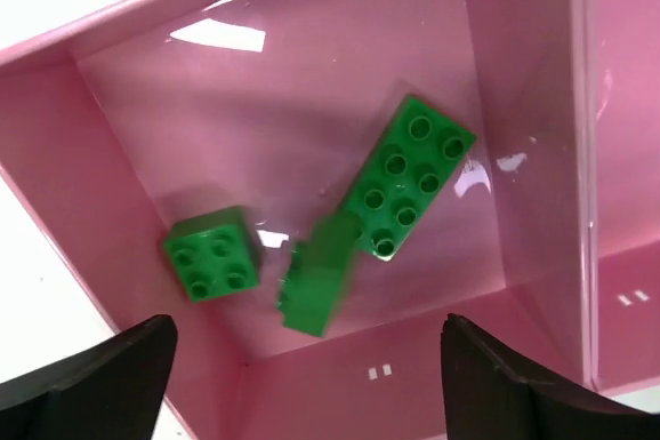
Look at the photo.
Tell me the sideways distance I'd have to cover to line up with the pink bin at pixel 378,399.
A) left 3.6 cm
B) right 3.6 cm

B

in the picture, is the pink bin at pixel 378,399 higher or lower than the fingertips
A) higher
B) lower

B

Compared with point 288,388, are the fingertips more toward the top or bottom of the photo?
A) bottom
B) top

B

